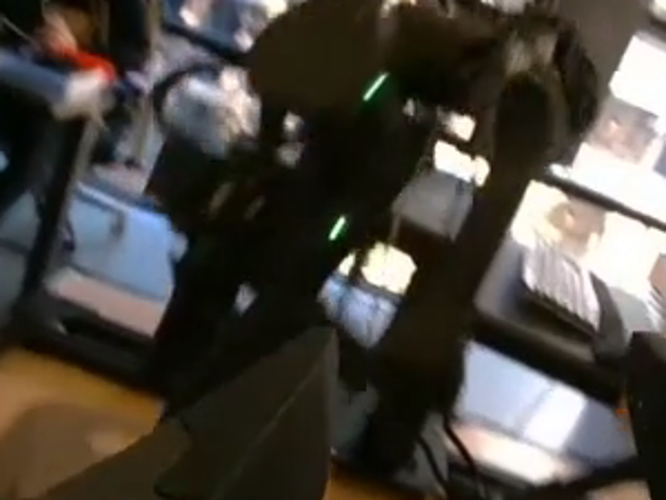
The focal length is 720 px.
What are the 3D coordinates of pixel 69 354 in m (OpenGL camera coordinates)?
(-0.245, -0.097, -0.707)

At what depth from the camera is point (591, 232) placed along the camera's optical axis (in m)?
3.588

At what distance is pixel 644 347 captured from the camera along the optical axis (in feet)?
0.308

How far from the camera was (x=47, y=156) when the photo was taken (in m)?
2.285

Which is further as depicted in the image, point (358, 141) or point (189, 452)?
point (358, 141)

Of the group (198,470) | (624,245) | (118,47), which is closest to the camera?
(198,470)

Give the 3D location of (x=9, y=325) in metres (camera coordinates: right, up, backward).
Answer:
(-0.297, -0.069, -0.700)

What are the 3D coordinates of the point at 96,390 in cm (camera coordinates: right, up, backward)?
(-21.3, -12.7, -68.5)

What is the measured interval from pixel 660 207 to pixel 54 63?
2.881m

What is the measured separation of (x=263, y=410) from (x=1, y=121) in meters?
2.496

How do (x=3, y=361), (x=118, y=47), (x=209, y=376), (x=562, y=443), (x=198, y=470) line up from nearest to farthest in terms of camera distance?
(x=198, y=470)
(x=209, y=376)
(x=3, y=361)
(x=562, y=443)
(x=118, y=47)

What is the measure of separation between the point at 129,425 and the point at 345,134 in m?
0.311

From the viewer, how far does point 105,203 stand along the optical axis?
333.5 cm

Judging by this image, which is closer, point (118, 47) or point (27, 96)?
point (27, 96)

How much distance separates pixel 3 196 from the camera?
2440 mm

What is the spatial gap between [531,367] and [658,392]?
1.030 m

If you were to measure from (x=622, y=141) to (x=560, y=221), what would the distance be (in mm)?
506

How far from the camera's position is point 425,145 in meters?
0.353

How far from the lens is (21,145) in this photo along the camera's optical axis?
235.7 centimetres

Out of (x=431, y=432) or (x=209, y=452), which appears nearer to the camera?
(x=209, y=452)

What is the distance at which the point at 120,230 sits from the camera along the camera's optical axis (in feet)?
10.475

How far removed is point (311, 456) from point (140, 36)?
8.150ft

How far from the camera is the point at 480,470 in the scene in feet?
2.427
